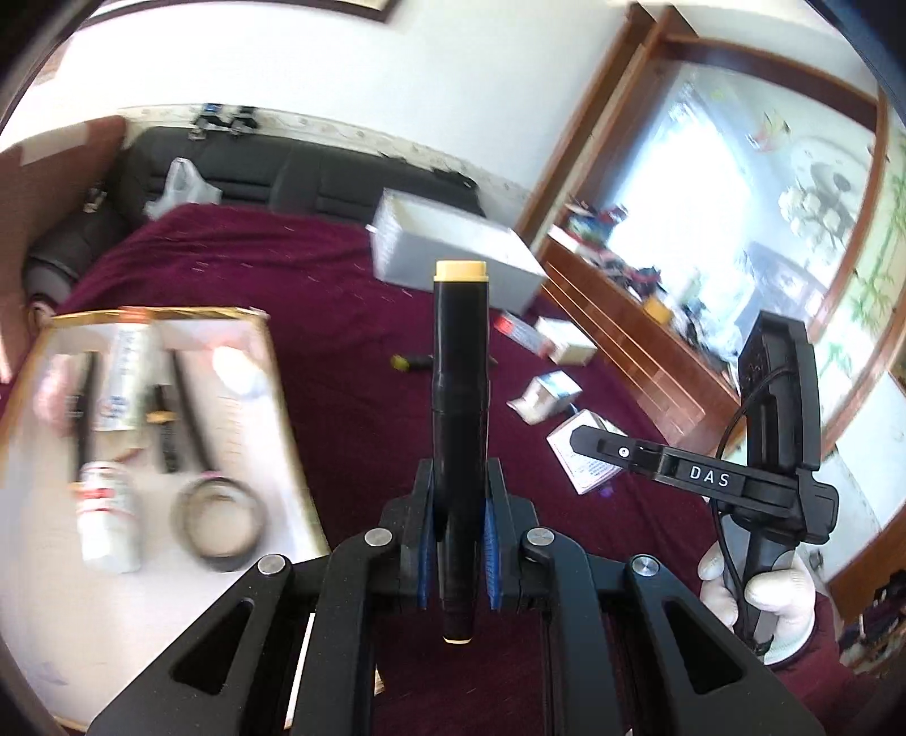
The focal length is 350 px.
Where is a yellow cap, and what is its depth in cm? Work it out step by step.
Pixel: (448, 269)
Edge pixels: (436, 270), (486, 271)
Size in the image = √((486 - 436)² + (271 - 270)²) = 50 px
True size ≈ 1.3 cm
Depth = focal length × true size / size in the image = 350 × 1.3 / 50 = 9.1 cm
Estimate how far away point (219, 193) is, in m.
0.918
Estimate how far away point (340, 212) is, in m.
1.301
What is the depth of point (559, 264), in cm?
143.3
